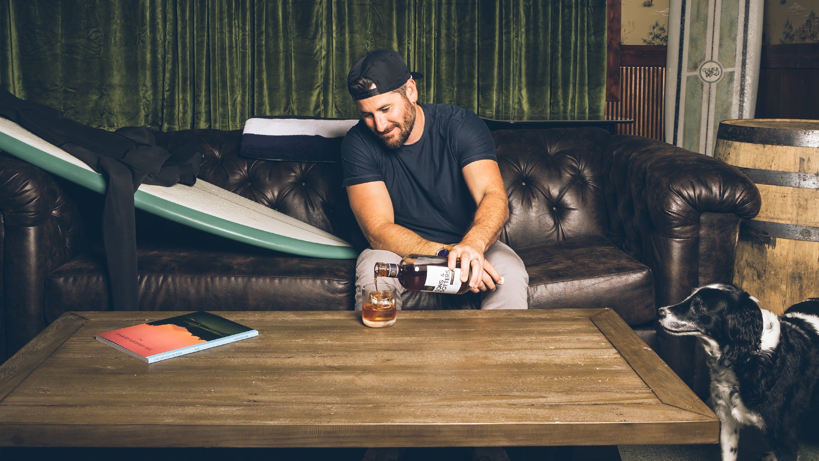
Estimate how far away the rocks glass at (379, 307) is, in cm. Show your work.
Endpoints: (379, 283), (379, 327)
Real size ≈ 9.4 cm
Size in pixels = 327 − 283 = 44 px
Focal length ≈ 650 px
Depth = focal length × real size ÷ size in pixels = 650 × 9.4 ÷ 44 = 138.9 cm
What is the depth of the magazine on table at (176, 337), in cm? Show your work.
Endpoints: (96, 338), (257, 331)
Real size ≈ 32.4 cm
Size in pixels = √((257 − 96)² + (338 − 331)²) = 161 px
Depth = focal length × real size ÷ size in pixels = 650 × 32.4 ÷ 161 = 130.8 cm
